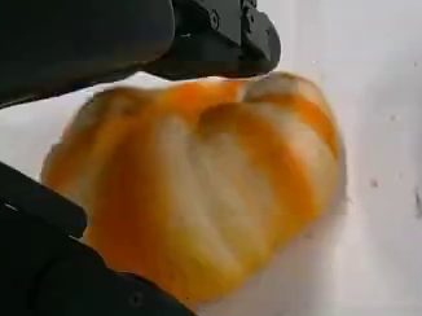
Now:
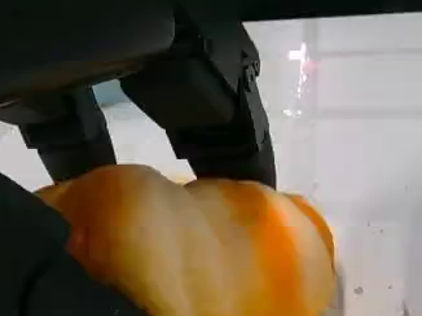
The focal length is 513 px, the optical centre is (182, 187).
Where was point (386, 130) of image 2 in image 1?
out of view
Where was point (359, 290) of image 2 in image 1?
[374, 183]
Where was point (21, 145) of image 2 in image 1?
hidden
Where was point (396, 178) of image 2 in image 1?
[404, 53]
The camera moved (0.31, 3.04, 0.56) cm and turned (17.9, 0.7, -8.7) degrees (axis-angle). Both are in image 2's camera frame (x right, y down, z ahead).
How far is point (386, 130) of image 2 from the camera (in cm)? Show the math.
Same point in image 1: out of view, so can't triangulate
Estimated depth ~ 25.3 cm
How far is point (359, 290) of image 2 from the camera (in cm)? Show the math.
Same point in image 1: (374, 183)
Lens distortion: small
With the camera's turn undone = (374, 183) rotated by (-17.9, -0.7, 8.7) degrees = (363, 378)
Disparity in y = 378 - 290 = 88 px
Pixels from centre = 378 - 187 = 191 px
Depth = (focal length * move down - pixels from centre * move ahead) / disparity = (513 * 3.04 - 191 * 0.56) / 88 = (1559.52 - 106.96) / 88 = 1452.56 / 88 = 16.5 cm
